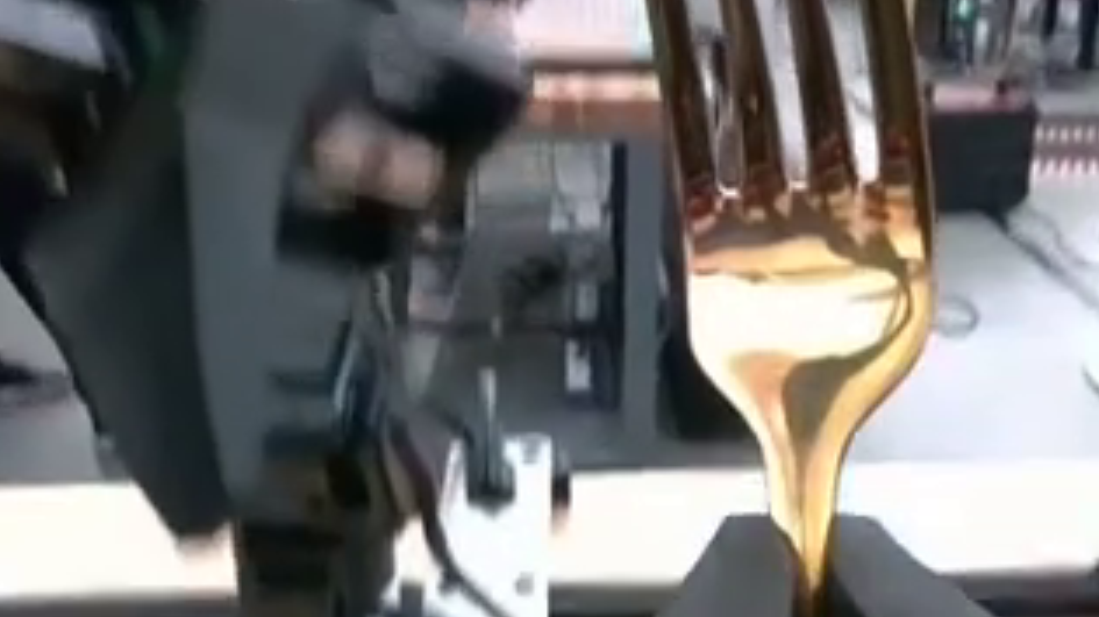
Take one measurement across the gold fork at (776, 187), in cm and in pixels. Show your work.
Real span: about 2.4 cm
Edge pixels: (681, 200), (927, 167)
Span in the image = sqrt((927 - 681)^2 + (200 - 167)^2) = 248 px
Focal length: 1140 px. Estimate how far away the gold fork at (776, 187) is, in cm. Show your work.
Distance from the camera = focal length * real span / span in the image = 1140 * 2.4 / 248 = 11.0 cm
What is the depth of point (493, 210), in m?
3.058
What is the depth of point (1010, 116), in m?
3.800
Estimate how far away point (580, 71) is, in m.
1.713
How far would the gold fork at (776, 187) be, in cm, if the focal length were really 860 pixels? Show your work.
Distance from the camera = focal length * real span / span in the image = 860 * 2.4 / 248 = 8.3 cm
